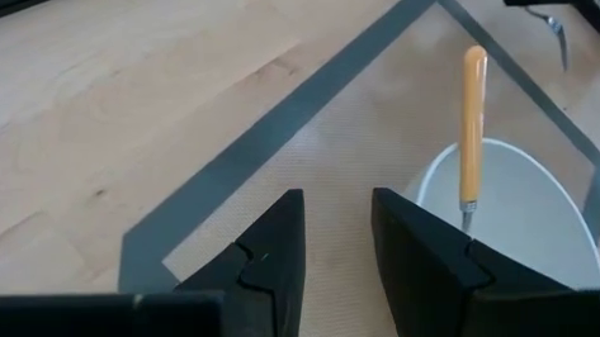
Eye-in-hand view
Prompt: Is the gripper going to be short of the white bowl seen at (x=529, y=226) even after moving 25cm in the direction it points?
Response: no

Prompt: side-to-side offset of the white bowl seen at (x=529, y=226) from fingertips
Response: right by 157mm

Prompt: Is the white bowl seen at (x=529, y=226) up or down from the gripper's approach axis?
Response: down

